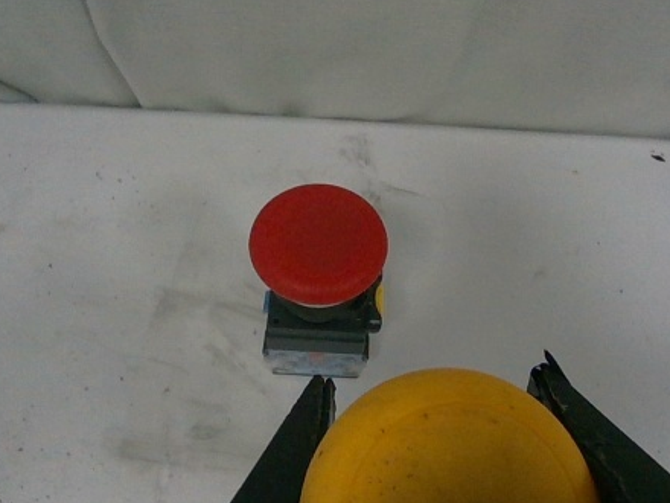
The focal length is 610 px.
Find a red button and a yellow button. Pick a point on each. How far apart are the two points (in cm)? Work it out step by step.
Red button: pixel (319, 240), depth ≈ 16.5 cm
Yellow button: pixel (451, 490), depth ≈ 6.9 cm
Offset across the image ≈ 3.6 cm
Depth offset = 16.5 − 6.9 = 9.6 cm
Distance = √(offset across the image² + depth offset²) = √(3.6² + 9.6²) = 10.3 cm
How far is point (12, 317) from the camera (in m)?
0.225
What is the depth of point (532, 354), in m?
0.231
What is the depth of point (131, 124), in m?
0.273
